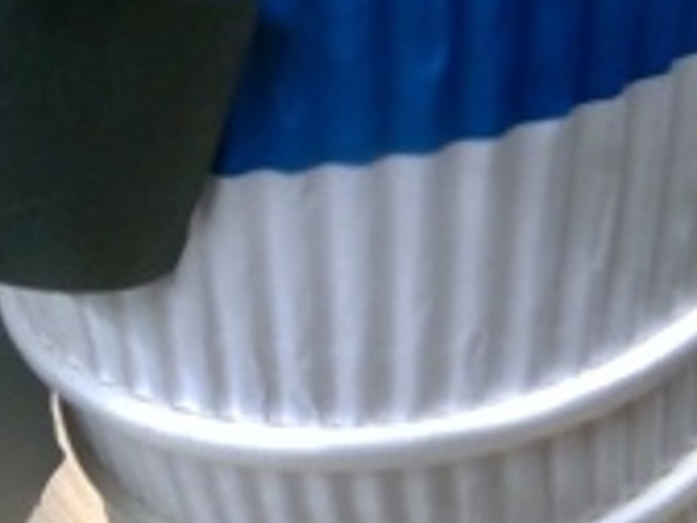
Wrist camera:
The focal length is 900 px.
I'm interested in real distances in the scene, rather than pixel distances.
The estimated distance from pixel (259, 126) to pixel (205, 479) is 2.8 centimetres.
The distance from the camera to pixel (375, 93) comes out to 4.6 centimetres.
The Euclidean distance from pixel (674, 172) to pixel (130, 483) measures 4.5 centimetres.
Measured from the camera, pixel (553, 230) is 5.3 centimetres away.
The distance between the lens and pixel (674, 172) is 5.5 centimetres.
Of pixel (259, 126) and pixel (130, 483), the camera is farther from pixel (130, 483).
In the real scene, pixel (553, 230) and pixel (151, 85) are separated by 2.4 centimetres, point to point.
